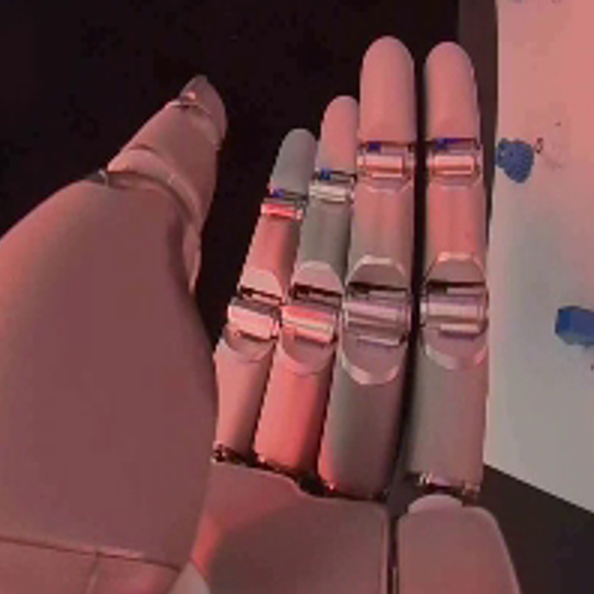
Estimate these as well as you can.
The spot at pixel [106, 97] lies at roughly 524 mm from the camera.
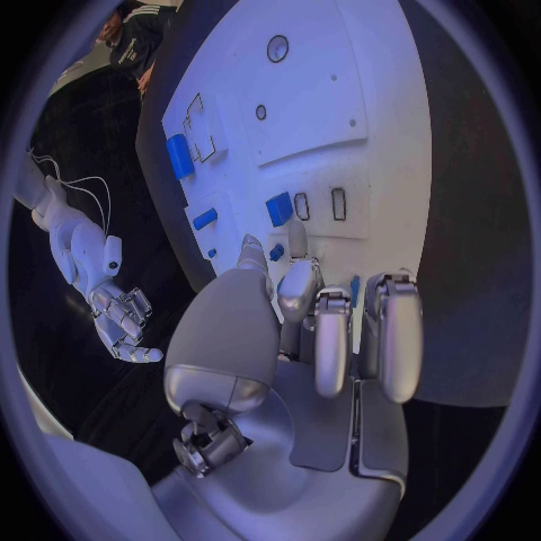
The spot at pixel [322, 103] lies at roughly 89 mm from the camera.
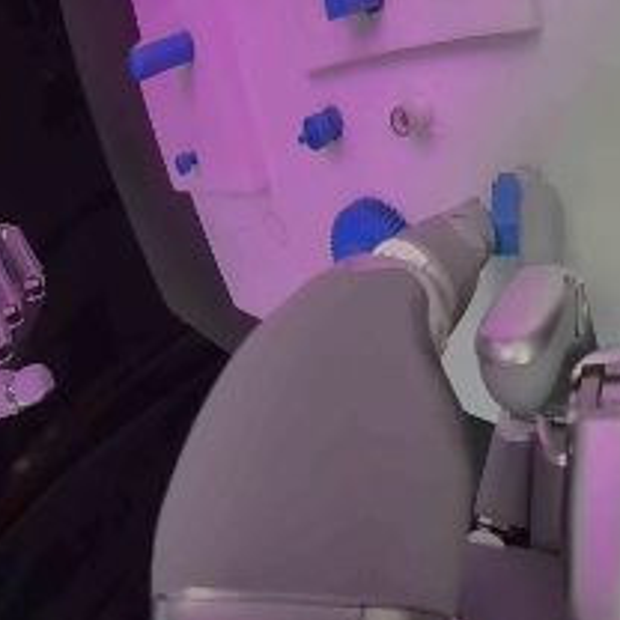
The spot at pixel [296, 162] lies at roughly 236 mm from the camera.
